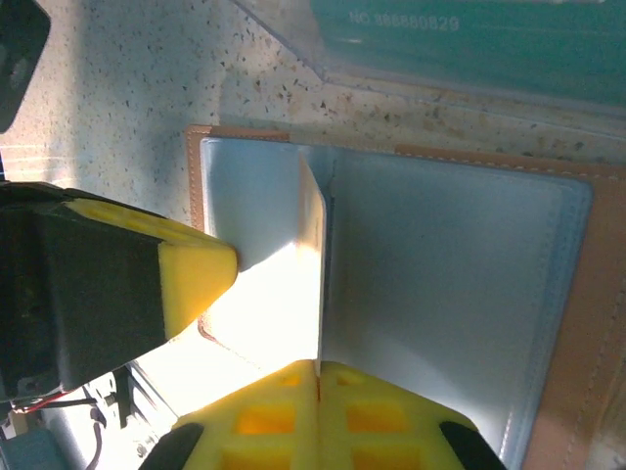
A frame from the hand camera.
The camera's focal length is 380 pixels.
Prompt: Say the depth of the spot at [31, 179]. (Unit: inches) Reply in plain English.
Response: Seen from the camera, the spot at [31, 179] lies at a depth of 15.8 inches.

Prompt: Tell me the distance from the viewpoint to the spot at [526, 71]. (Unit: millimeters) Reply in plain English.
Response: Along the camera's viewing axis, the spot at [526, 71] is 77 millimeters out.

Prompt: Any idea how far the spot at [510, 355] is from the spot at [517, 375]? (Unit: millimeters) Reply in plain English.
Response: Measured point to point, the spot at [510, 355] and the spot at [517, 375] are 5 millimeters apart.

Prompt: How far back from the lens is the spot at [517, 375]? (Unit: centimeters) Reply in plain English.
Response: In this image, the depth of the spot at [517, 375] is roughly 9.7 centimeters.

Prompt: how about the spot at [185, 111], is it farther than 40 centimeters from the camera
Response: no

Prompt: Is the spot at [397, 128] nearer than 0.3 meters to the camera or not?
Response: yes

